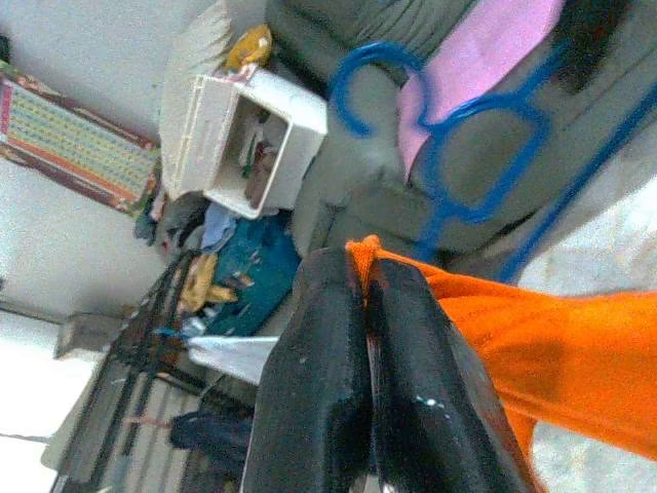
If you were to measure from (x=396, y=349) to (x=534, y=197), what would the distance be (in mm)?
1092

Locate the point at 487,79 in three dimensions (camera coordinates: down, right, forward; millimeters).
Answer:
(-339, 319, 835)

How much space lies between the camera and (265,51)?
136.7cm

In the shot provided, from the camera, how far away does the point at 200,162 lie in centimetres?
126.0

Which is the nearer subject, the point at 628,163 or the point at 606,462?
the point at 606,462

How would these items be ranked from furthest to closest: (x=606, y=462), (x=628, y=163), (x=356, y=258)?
(x=628, y=163) > (x=606, y=462) > (x=356, y=258)

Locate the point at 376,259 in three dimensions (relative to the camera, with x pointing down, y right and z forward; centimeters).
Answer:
(0.3, 1.0, 9.3)

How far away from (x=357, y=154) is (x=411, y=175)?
14.6cm

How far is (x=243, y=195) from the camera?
4.366 ft

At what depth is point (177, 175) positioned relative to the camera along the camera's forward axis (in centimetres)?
127.3

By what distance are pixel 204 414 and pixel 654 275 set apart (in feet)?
2.981

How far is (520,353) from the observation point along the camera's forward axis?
0.107m

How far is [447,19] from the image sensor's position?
1.088m

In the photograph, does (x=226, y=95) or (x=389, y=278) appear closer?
(x=389, y=278)

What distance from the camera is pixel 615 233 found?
3.014 ft

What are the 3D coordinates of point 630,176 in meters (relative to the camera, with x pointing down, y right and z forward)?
(-0.162, 0.695, 0.943)

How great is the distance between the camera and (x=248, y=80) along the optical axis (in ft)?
3.943

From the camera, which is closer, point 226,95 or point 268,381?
point 268,381

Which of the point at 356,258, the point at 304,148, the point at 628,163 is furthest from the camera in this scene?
the point at 304,148

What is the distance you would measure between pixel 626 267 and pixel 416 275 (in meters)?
0.999

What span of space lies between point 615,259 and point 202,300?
1158 mm

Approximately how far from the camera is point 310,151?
4.092 ft

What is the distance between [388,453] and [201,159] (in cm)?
129.3
